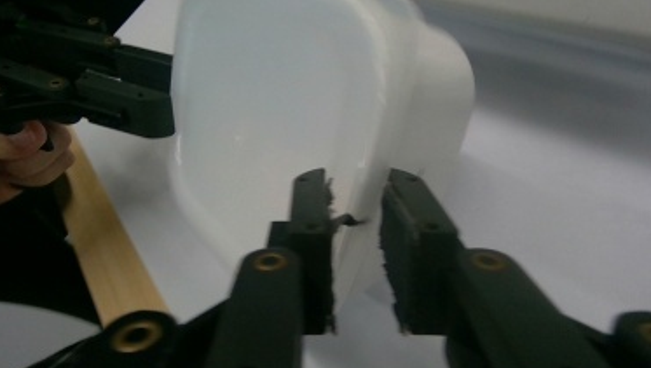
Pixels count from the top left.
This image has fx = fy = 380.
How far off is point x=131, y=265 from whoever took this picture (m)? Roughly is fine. 0.28 metres
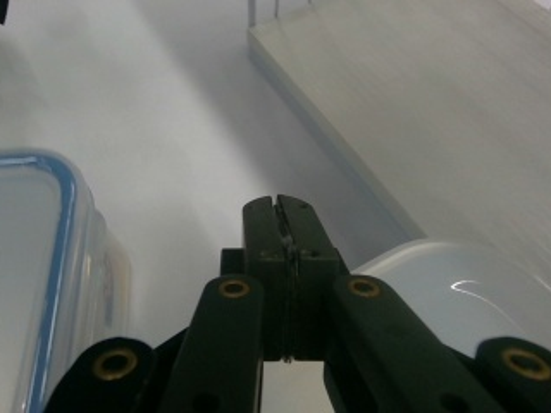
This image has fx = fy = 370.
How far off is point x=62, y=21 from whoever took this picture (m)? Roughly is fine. 0.24 metres
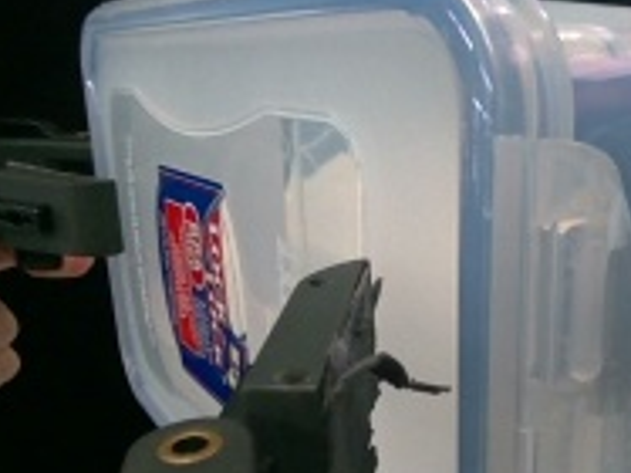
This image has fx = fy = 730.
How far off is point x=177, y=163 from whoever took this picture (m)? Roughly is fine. 0.22 metres
